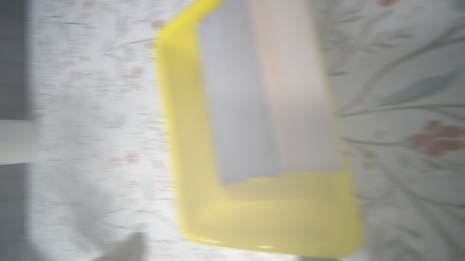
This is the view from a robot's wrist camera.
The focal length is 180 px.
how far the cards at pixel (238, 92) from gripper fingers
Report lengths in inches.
about 2.9 inches
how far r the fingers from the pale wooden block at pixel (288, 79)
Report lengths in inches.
about 3.2 inches
